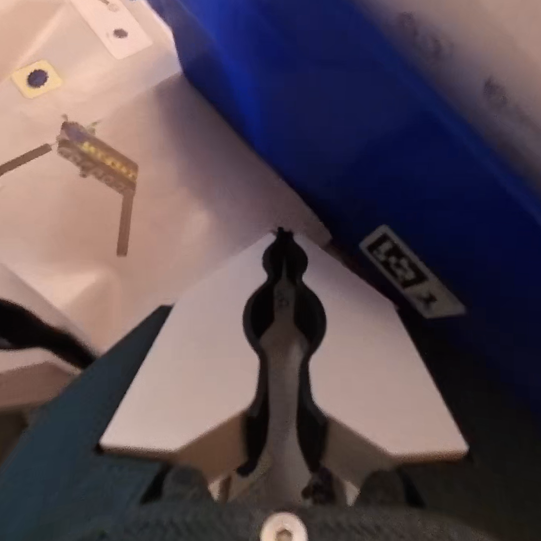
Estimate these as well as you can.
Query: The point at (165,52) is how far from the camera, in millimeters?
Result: 179 millimeters
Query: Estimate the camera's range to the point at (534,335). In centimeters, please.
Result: 10.1 centimeters
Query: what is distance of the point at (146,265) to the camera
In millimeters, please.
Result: 153 millimeters
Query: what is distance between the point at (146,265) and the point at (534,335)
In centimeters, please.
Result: 13.0 centimeters
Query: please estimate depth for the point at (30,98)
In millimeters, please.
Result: 163 millimeters
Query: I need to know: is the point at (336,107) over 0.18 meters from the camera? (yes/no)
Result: no
